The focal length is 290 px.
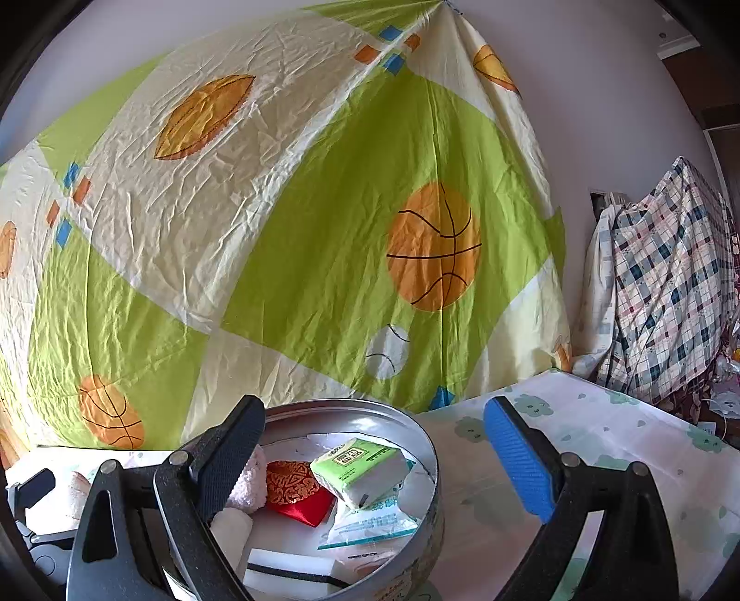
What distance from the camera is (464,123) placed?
32.5cm

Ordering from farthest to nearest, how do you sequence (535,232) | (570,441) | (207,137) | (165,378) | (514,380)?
(514,380)
(535,232)
(165,378)
(207,137)
(570,441)

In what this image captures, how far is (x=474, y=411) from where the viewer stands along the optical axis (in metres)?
0.348

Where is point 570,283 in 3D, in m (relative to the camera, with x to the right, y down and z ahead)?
(0.350, -0.063, 0.414)

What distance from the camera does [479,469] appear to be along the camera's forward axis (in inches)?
9.38

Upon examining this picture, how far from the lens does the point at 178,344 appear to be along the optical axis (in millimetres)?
296

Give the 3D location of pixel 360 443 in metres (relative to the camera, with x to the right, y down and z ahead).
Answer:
(-0.010, 0.099, 0.210)

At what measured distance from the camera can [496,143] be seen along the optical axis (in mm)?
323

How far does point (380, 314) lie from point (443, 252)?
113 mm

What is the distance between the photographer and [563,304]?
0.347 m

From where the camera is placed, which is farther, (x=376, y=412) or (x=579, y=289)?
(x=579, y=289)

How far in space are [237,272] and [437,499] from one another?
0.975 feet

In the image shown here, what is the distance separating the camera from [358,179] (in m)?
0.327

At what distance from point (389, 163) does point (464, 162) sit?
10.7cm

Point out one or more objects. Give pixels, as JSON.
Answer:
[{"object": "plaid cloth", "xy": [666, 287]}]

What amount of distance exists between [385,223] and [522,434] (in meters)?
0.308

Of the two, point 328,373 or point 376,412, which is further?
point 328,373

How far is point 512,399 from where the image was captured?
35.2 cm
